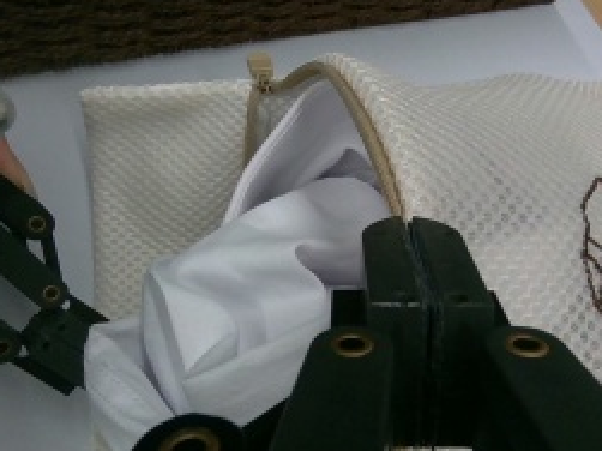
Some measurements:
Next: the surface at (125,166) or the garment located at (250,289), which is closer to the camera?
Answer: Between the garment located at (250,289) and the surface at (125,166), the nearer to the camera turns out to be the garment located at (250,289).
i need the depth for the surface at (250,260)
Round it.
Answer: Relative to the camera, the surface at (250,260) sits at a depth of 5 in.
From the surface at (384,34), how far is the surface at (250,260)? Round it.
Answer: The direct distance between the surface at (384,34) and the surface at (250,260) works out to 9 in.
What's the camera's distance to the surface at (164,286)? Round it.
Answer: The surface at (164,286) sits 5 in from the camera.
Any idea how far the garment located at (250,289) is from the surface at (125,166)? Round it.
Answer: The real-world distance between the garment located at (250,289) and the surface at (125,166) is approximately 5 in.
